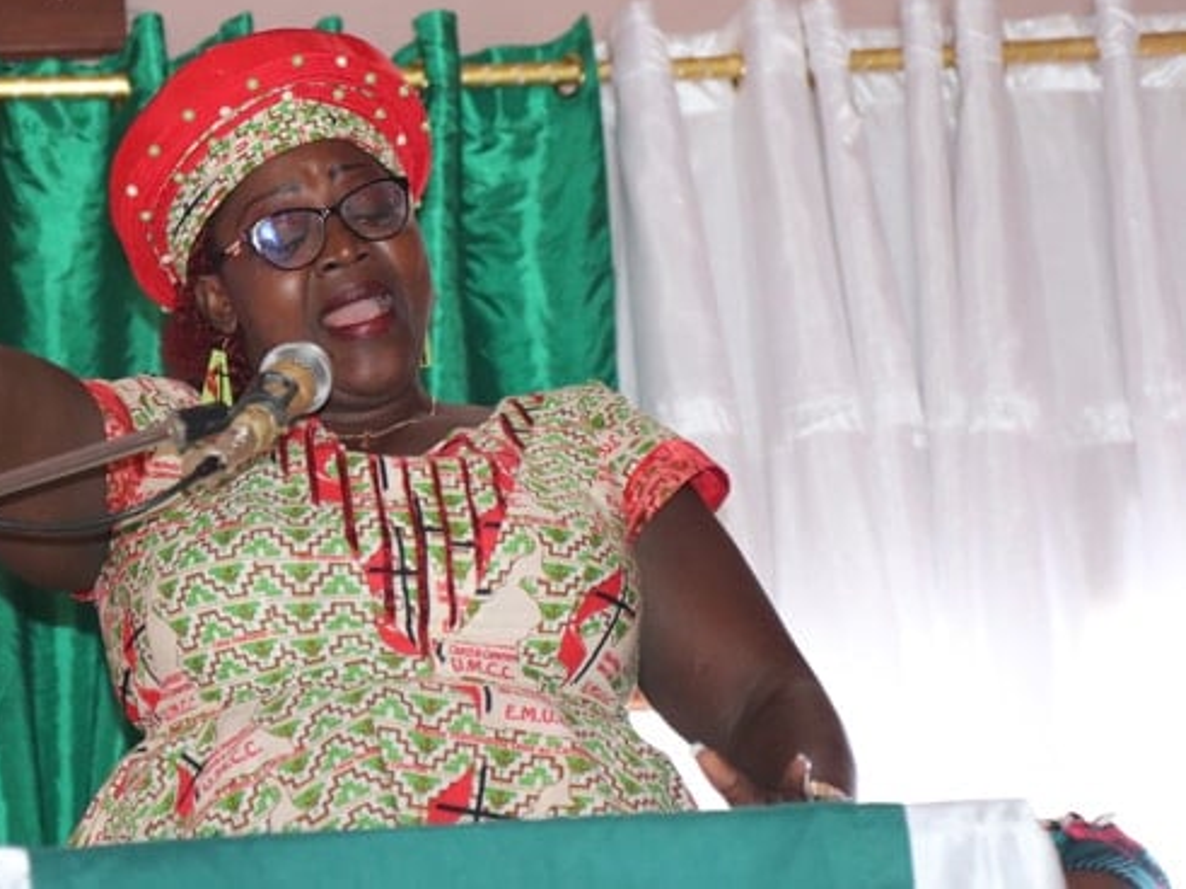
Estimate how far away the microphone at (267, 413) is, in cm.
349.7
